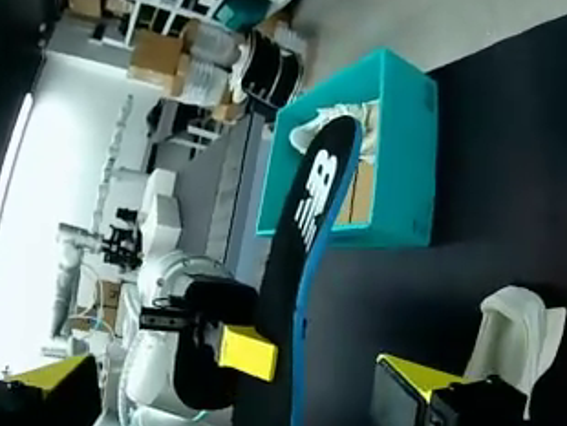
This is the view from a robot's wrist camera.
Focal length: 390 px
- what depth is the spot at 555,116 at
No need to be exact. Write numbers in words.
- Four hundred twenty millimetres.
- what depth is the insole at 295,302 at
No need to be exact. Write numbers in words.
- One hundred eighty-six millimetres.
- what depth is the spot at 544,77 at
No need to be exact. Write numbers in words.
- Four hundred thirty-eight millimetres.
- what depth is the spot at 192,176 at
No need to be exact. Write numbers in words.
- Two thousand sixty-five millimetres.
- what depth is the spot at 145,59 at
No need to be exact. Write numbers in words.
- Two thousand four hundred eighty-six millimetres.
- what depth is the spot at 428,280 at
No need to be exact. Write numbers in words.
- Five hundred seventy-one millimetres.
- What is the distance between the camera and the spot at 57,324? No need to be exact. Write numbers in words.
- One thousand three hundred forty-one millimetres.
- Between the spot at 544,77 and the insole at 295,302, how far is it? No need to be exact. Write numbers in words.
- Five hundred eleven millimetres.
